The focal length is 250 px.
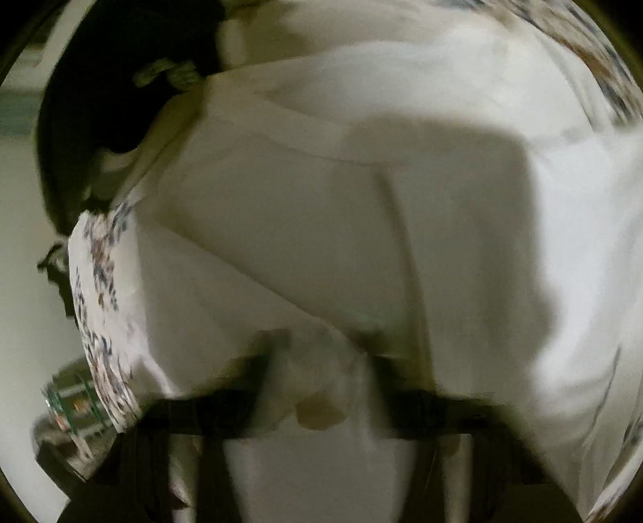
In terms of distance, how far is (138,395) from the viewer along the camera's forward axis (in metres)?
0.25

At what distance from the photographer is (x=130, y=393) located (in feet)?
0.89

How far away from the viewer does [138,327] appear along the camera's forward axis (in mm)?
218

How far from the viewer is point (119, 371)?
0.28 m

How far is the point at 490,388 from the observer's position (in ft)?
0.32
